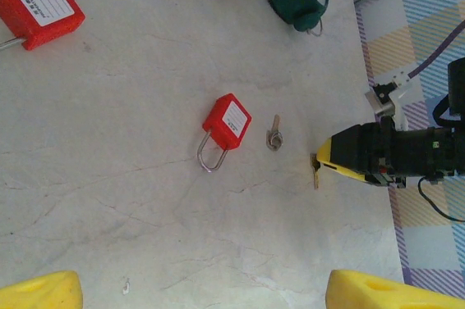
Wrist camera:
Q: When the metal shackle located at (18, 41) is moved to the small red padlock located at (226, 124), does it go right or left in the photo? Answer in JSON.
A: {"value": "right"}
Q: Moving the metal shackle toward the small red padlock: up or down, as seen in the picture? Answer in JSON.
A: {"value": "down"}
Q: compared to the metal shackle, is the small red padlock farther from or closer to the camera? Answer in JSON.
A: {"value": "farther"}
